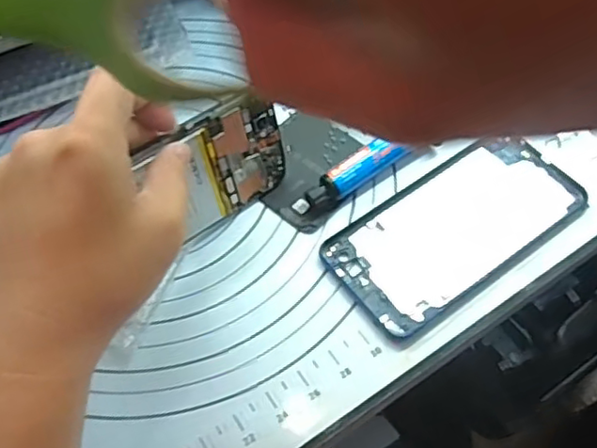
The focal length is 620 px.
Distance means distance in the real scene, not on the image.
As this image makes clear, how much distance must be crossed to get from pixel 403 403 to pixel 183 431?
508 millimetres

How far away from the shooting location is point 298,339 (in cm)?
33.7

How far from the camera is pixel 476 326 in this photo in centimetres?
33.4

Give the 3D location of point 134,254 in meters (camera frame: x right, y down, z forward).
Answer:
(-0.068, 0.013, 0.255)

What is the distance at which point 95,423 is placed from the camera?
31.4cm

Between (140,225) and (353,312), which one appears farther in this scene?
(353,312)

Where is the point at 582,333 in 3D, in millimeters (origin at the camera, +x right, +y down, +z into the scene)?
(349, 135, 769)

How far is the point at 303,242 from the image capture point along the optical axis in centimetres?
36.8

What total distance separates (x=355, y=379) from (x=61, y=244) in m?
0.16

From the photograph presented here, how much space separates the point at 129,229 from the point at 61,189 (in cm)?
3.1

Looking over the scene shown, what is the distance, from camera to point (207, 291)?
0.36 metres

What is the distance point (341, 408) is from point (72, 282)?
150 millimetres

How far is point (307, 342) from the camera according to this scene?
336 millimetres

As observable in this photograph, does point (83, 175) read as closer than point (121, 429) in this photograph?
Yes

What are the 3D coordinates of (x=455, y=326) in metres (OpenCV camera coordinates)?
(0.084, 0.055, 0.335)

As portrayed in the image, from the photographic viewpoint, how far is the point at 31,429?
22.9 cm

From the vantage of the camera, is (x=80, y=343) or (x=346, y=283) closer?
(x=80, y=343)

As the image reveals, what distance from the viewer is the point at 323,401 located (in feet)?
1.04

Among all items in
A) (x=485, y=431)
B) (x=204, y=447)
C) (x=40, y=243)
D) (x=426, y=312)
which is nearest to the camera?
(x=40, y=243)

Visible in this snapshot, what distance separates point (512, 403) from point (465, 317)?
1.627 feet

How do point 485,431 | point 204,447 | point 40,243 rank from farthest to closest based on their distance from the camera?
1. point 485,431
2. point 204,447
3. point 40,243

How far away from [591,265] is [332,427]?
0.58m

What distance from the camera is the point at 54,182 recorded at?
247 millimetres
